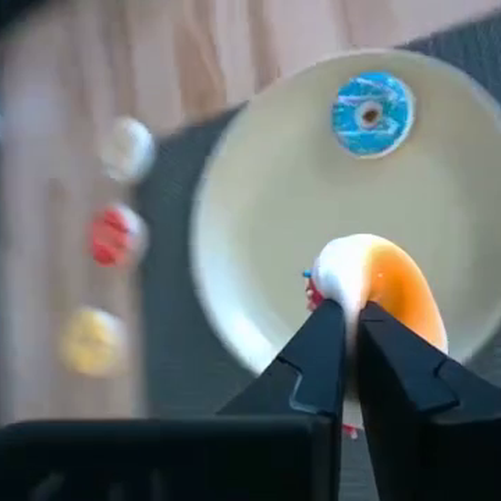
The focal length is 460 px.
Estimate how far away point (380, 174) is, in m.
0.266
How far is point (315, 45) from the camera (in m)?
0.309
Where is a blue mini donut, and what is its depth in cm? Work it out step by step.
Position in the image: (373, 110)
Endpoints: (373, 71), (373, 157)
Span in pixels = 157 − 71 = 86 px
Real span ≈ 5.0 cm
Distance from the camera = focal length × real span ÷ span in pixels = 460 × 5.0 ÷ 86 = 26.7 cm
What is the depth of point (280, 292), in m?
0.285
